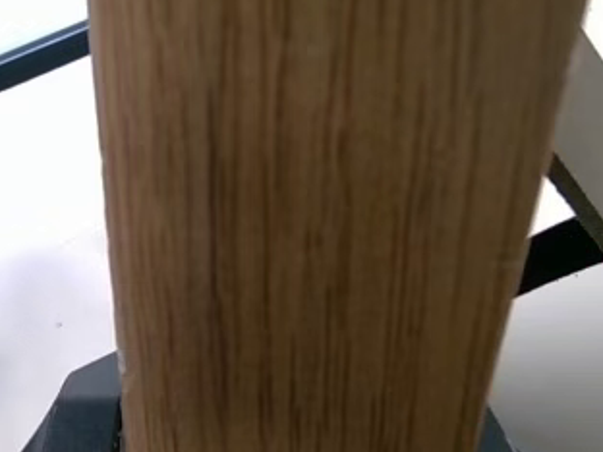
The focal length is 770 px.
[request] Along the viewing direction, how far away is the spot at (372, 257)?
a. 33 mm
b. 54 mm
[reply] b. 54 mm
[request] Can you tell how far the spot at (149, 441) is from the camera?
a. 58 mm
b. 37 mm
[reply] a. 58 mm
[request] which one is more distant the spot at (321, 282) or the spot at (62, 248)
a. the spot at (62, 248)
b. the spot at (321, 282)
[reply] a. the spot at (62, 248)
